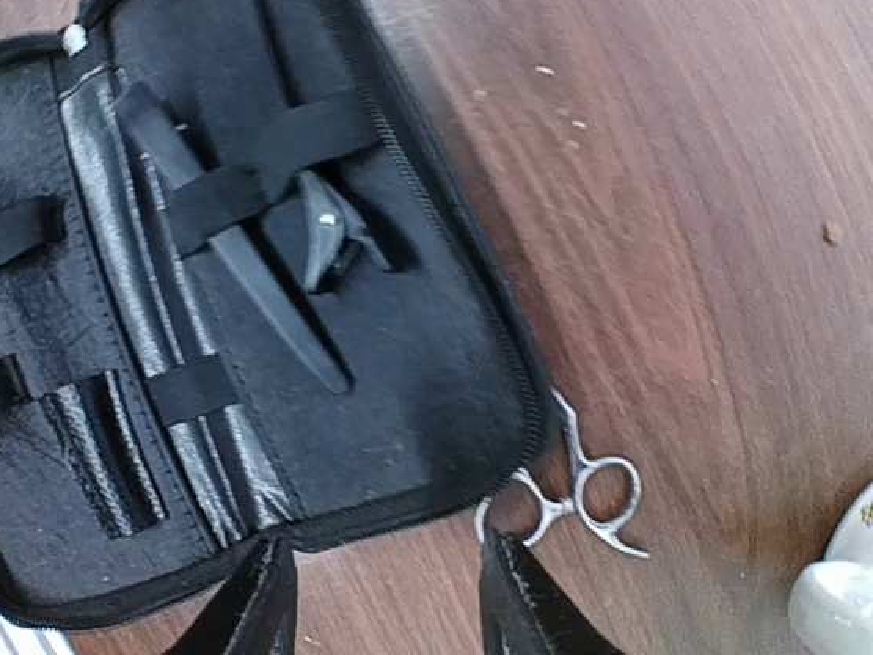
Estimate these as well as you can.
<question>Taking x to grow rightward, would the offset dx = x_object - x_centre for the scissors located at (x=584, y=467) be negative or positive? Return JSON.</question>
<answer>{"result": "positive"}</answer>
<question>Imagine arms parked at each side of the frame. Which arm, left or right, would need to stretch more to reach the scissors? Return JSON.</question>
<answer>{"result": "left"}</answer>
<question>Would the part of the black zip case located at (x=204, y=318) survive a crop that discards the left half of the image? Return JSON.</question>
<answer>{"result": "no"}</answer>
